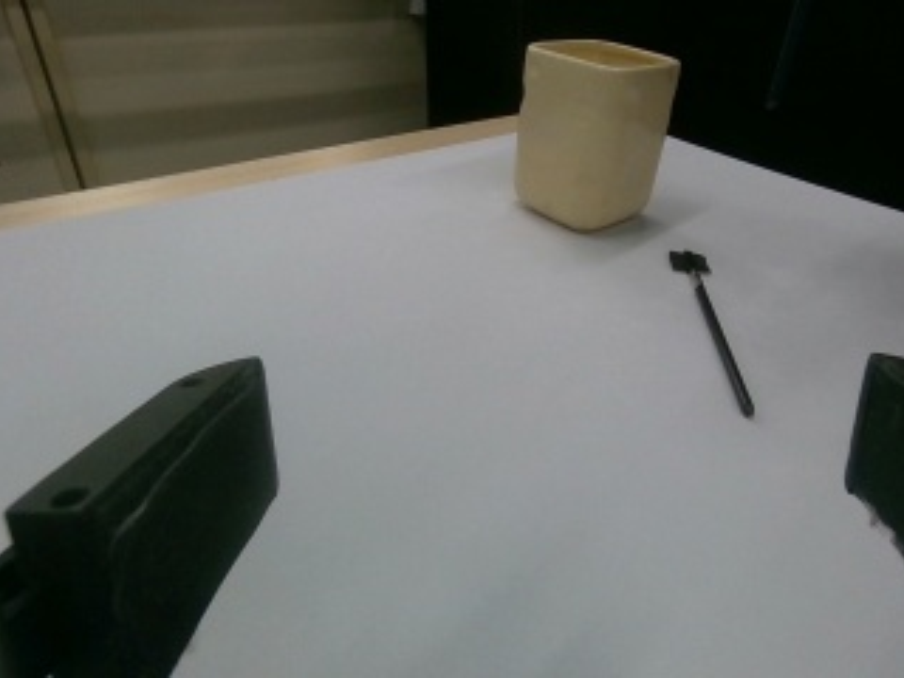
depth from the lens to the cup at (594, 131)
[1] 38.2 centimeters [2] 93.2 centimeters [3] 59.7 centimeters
1

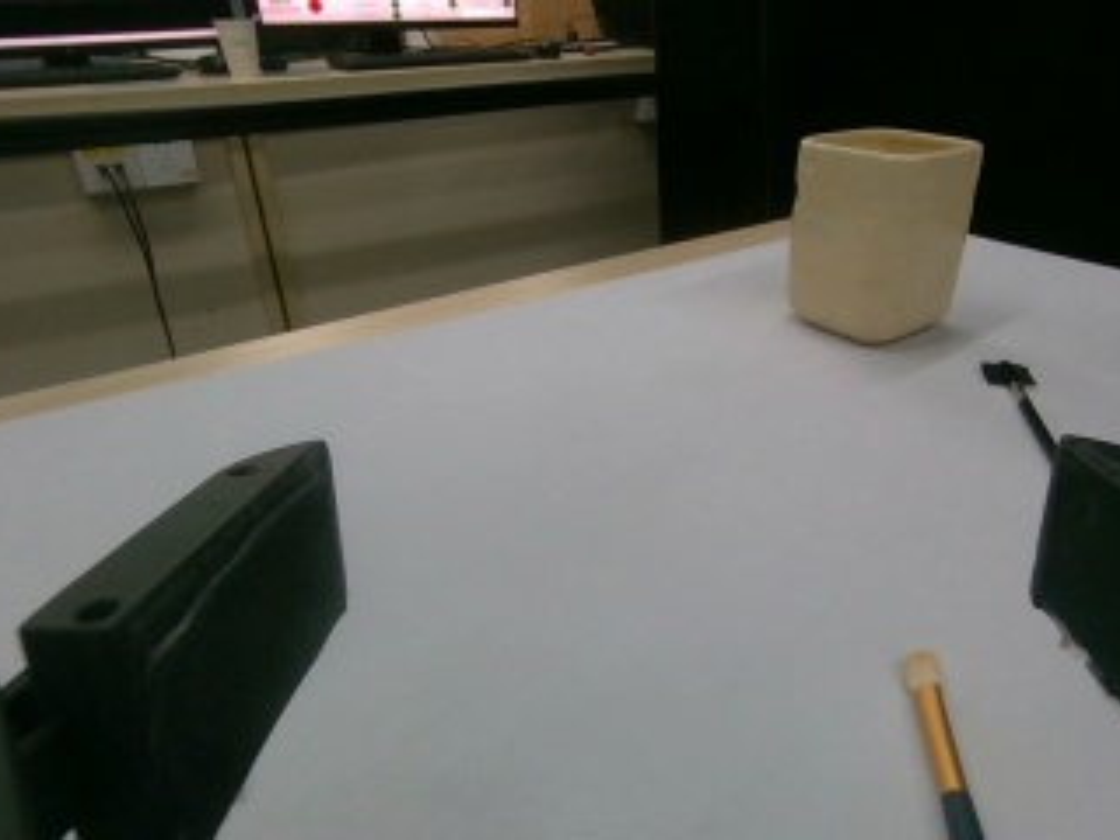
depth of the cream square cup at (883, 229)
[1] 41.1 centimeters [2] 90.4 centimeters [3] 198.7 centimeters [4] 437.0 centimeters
1

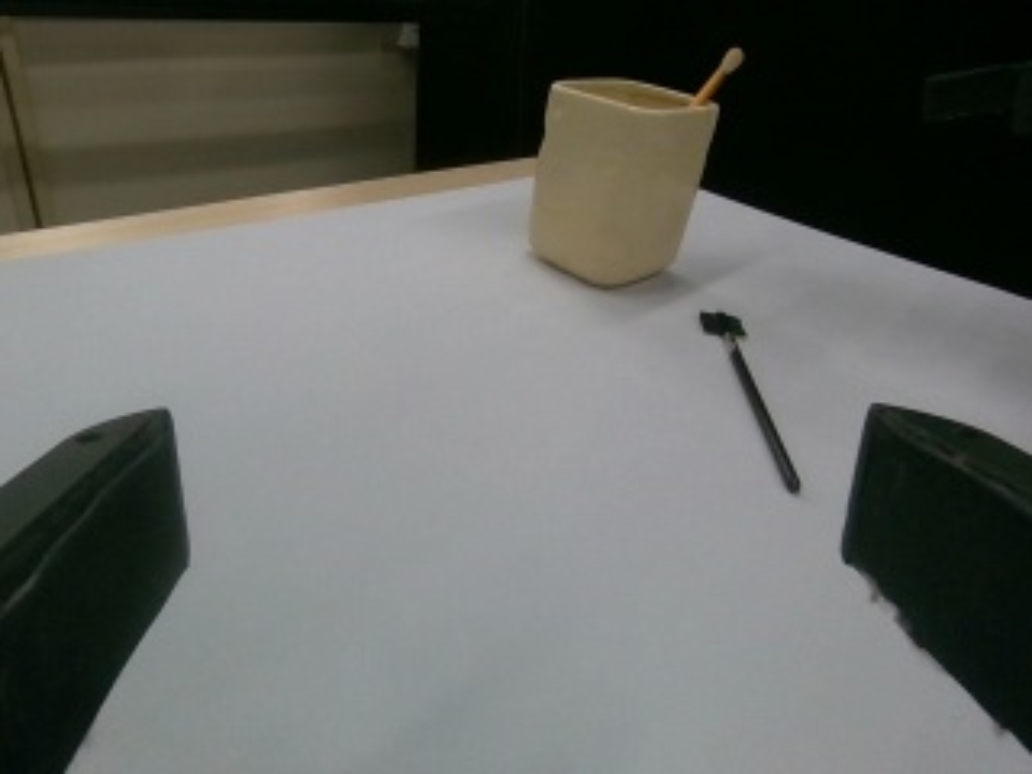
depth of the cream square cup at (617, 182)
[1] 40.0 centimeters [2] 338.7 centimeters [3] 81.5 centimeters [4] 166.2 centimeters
1

